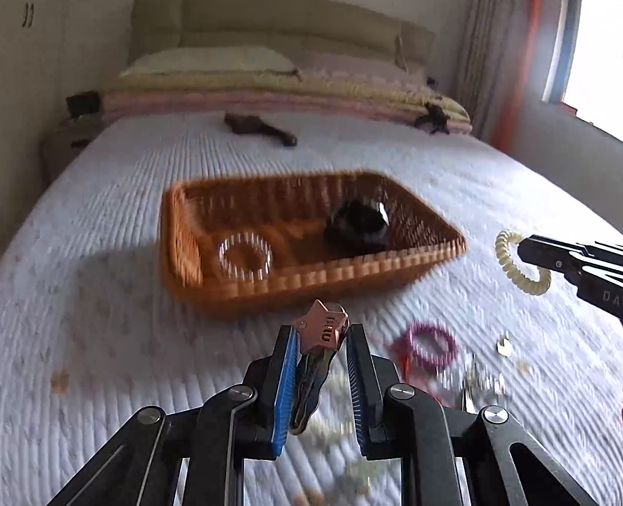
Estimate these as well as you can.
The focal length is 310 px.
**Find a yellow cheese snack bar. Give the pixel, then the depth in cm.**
no yellow cheese snack bar in view

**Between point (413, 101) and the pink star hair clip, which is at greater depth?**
point (413, 101)

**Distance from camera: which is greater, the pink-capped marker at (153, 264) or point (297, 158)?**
not visible

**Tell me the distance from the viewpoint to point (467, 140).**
around 127.3 cm

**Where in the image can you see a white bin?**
not in view

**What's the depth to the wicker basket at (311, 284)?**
around 21.3 cm

